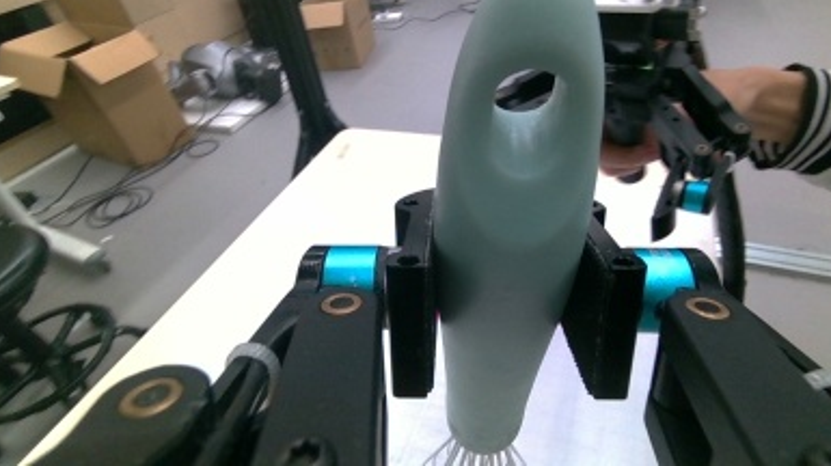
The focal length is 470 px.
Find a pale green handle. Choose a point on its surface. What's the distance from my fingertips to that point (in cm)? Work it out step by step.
Where the fingertips would meet: at (491, 233), depth ~ 11.2 cm
Pale green handle: at (516, 156), depth ~ 8.0 cm
Ahead = object depth - fingertip depth = 8.0 - 11.2 = -3.2 cm
Right of the fingertips ~ 0.1 cm
Down from the fingertips ~ -1.5 cm
Straight-line distance = sqrt(ahead**2 + right**2 + down**2) = sqrt((-3.2)**2 + 0.1**2 + (-1.5)**2) = 3.5 cm
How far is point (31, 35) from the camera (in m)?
1.91
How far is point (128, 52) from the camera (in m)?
1.78
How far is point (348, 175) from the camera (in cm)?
70.4
